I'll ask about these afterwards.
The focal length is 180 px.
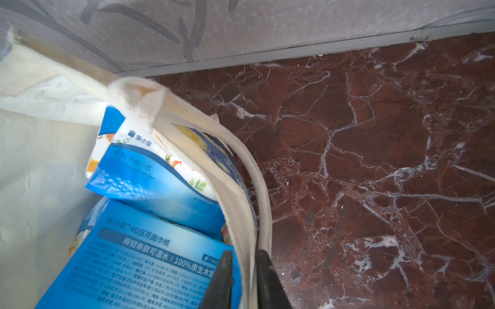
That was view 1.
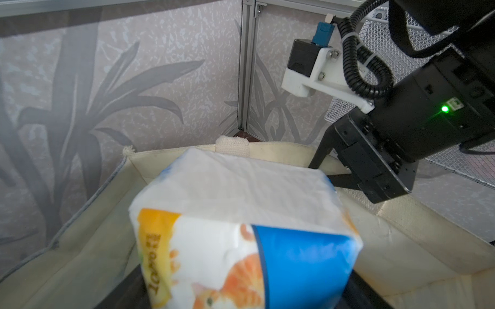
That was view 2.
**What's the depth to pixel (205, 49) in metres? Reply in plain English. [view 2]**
It's roughly 0.411 m from the lens.

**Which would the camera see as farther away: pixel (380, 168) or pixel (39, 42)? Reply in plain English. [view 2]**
I think pixel (39, 42).

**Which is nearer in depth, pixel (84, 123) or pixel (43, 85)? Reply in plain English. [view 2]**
I'd say pixel (43, 85).

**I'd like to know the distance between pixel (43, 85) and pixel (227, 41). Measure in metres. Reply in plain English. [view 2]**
Just about 0.362 m.

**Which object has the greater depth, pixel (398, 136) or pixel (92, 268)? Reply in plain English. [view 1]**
Pixel (398, 136), it's more distant.

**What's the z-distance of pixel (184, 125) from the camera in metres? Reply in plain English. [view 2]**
0.459 m, roughly.

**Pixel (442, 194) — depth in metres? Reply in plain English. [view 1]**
Around 0.301 m.

